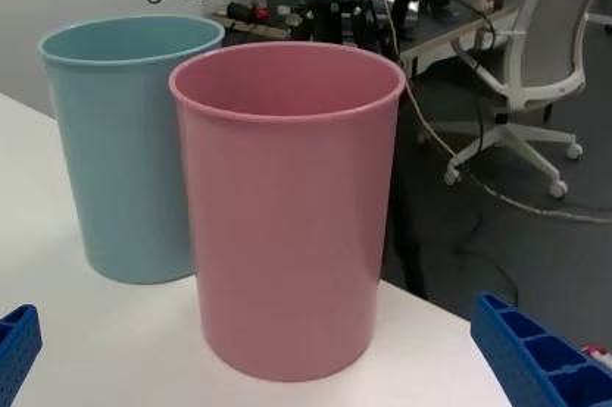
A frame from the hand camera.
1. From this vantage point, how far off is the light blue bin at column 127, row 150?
19 in
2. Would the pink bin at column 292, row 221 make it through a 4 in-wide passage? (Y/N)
N
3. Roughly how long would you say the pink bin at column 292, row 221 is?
10 in
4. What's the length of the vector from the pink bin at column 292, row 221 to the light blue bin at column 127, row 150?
7 in
